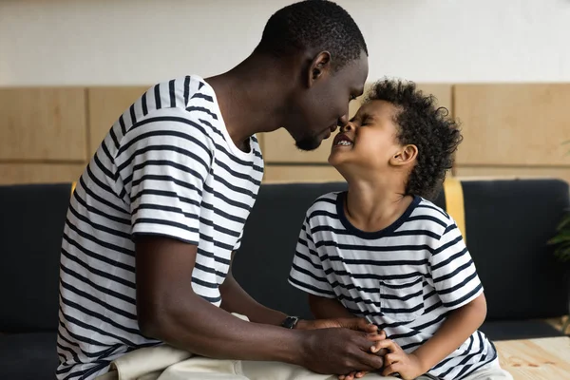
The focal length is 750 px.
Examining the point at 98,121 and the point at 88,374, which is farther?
the point at 98,121

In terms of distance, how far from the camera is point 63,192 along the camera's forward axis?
246cm

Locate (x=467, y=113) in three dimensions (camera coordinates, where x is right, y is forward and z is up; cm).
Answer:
(87, 357, 36)

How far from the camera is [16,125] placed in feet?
12.7

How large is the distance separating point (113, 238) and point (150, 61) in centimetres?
272

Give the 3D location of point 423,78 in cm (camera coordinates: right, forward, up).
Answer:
(70, 379, 56)

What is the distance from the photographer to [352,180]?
1664 millimetres

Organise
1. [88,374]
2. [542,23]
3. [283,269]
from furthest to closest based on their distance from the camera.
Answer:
[542,23]
[283,269]
[88,374]

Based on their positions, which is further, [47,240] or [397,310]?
[47,240]

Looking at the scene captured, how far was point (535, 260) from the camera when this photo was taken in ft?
8.18

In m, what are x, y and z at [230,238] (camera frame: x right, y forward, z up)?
(-0.11, 1.49, -0.10)

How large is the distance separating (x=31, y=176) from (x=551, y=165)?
2.61 metres

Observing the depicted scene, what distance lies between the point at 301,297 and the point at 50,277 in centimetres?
80

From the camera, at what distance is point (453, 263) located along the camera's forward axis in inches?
60.2

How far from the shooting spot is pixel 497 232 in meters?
2.49

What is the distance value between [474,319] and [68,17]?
3.11 metres

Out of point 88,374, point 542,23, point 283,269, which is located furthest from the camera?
point 542,23

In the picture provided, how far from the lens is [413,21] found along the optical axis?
378 centimetres

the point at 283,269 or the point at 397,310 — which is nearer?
the point at 397,310

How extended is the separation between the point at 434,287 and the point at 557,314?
1138 mm

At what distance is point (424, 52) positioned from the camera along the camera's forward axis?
3791 millimetres

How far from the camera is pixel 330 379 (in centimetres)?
143

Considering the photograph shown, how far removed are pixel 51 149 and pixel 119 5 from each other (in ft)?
2.71
